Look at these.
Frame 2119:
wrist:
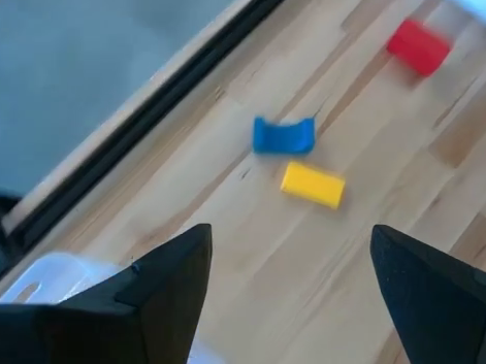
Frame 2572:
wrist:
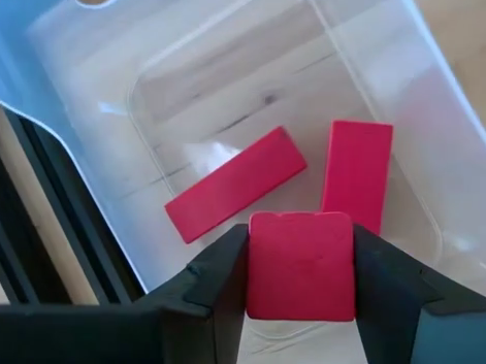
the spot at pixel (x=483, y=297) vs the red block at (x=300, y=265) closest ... the spot at pixel (x=483, y=297)
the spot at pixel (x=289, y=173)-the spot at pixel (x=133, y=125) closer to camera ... the spot at pixel (x=289, y=173)
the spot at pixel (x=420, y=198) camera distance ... 0.168 m
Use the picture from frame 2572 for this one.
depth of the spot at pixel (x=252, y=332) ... 0.196 m
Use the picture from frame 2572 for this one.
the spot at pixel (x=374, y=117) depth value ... 0.170 m
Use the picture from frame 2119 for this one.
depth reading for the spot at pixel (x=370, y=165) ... 0.352 m
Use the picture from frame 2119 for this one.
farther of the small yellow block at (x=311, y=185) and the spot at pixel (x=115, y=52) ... the spot at pixel (x=115, y=52)
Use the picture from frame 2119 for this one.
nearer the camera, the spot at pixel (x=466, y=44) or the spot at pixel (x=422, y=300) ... the spot at pixel (x=422, y=300)
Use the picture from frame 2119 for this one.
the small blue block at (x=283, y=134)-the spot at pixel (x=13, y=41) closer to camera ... the small blue block at (x=283, y=134)
